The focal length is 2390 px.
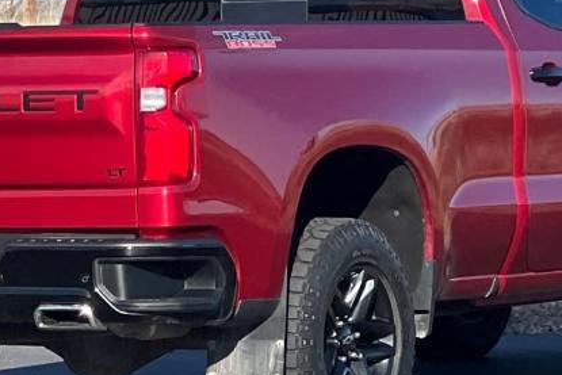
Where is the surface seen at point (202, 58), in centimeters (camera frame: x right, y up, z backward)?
(-25, 41, -752)

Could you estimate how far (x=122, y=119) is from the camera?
7.43 meters

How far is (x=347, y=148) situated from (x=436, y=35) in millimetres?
603

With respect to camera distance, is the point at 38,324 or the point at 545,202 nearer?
the point at 38,324

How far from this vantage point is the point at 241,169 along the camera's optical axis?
7.72 m

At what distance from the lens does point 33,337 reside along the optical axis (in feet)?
26.2

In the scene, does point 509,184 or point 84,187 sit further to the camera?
point 509,184

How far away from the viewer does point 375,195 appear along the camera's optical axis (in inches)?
345

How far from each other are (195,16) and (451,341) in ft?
8.70

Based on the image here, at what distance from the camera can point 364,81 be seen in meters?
8.24

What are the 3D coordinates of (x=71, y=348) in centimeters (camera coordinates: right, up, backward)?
(-72, -55, -823)

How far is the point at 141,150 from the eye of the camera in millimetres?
7458

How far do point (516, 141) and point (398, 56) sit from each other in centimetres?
76

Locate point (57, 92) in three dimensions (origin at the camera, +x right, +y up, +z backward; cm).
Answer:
(-70, 30, -749)

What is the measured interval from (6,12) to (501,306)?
31561 millimetres

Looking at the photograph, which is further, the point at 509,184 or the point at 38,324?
the point at 509,184

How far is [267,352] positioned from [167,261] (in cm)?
60

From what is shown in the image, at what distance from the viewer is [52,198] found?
7567mm

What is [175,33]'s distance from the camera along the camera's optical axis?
7459 mm

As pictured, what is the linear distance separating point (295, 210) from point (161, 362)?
374 cm

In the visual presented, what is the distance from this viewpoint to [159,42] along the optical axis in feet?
24.3
